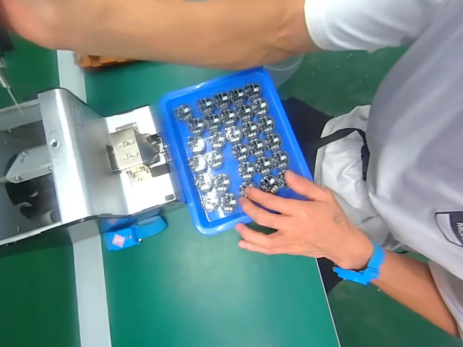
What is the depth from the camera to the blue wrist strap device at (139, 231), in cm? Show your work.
Edges: (105, 244), (167, 223)
True span across the line of sight ≈ 9.0 cm
Apparent span = √((167 − 105)² + (244 − 223)²) = 65 px
Focal length ≈ 210 px
Depth = focal length × true span / apparent span = 210 × 9.0 / 65 = 29.1 cm
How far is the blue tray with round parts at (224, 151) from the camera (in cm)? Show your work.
Edges: (199, 83), (250, 221)
True span across the line of sight ≈ 21.7 cm
Apparent span = √((250 − 199)² + (221 − 83)²) = 147 px
Depth = focal length × true span / apparent span = 210 × 21.7 / 147 = 31.0 cm
